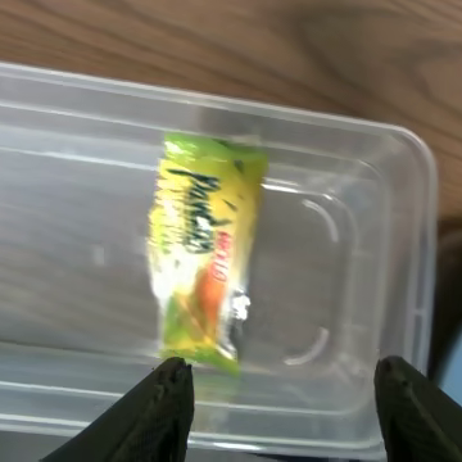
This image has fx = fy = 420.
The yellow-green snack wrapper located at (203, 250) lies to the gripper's left.
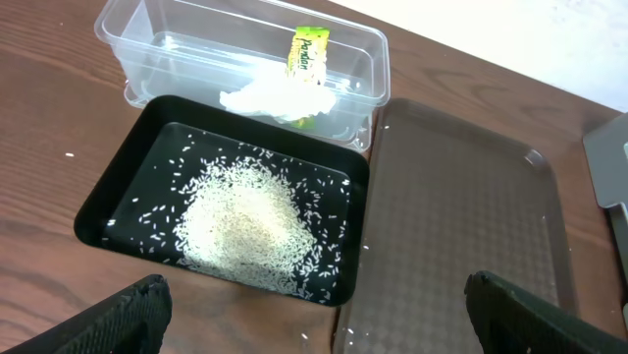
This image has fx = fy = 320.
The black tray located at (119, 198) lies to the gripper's left.
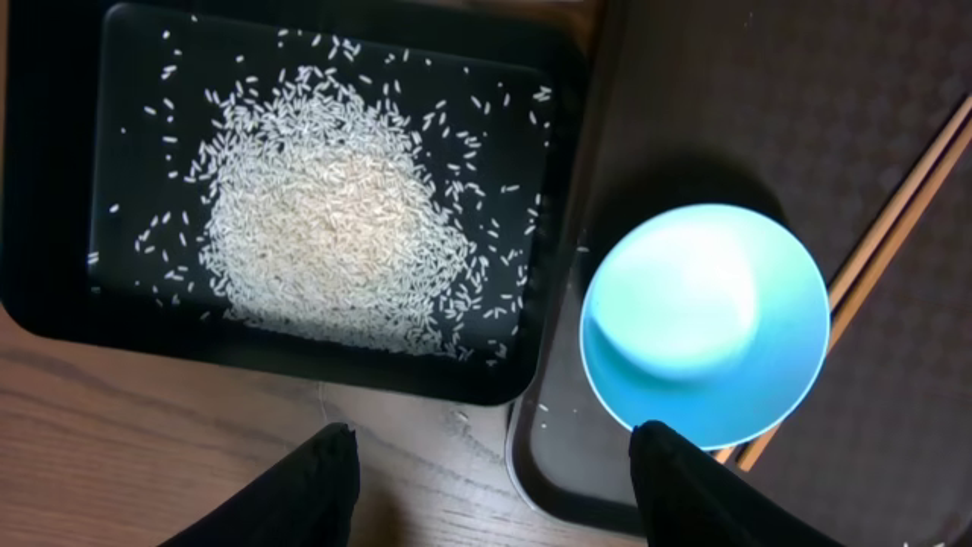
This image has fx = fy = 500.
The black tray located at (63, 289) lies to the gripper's left.
